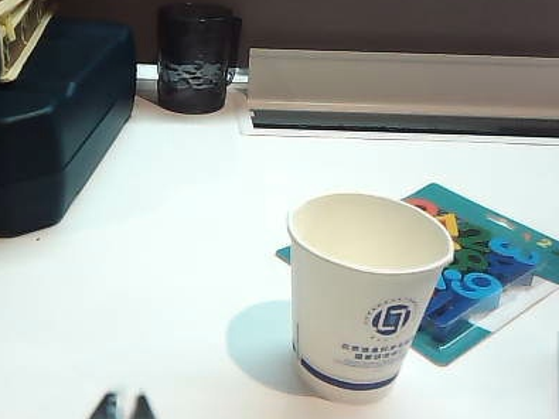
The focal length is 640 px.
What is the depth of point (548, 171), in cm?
56.3
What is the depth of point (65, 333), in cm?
35.8
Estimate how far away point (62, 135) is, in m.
0.440
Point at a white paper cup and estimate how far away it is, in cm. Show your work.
Pixel: (370, 254)
Endpoints: (368, 195), (378, 399)
Apparent size = √((378 − 368)² + (399 − 195)²) = 204 px
Actual size ≈ 10.0 cm
Distance from the camera = focal length × actual size ÷ apparent size = 640 × 10.0 ÷ 204 = 31.4 cm
